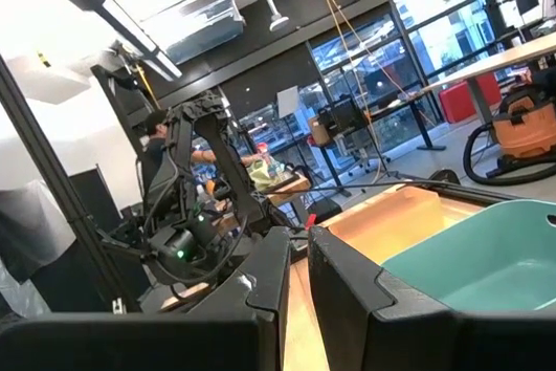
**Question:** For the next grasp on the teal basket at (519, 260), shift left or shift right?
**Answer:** Right

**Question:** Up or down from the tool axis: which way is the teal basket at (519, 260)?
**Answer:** Down

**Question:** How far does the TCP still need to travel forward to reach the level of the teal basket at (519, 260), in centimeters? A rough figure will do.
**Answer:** Approximately 25 centimeters

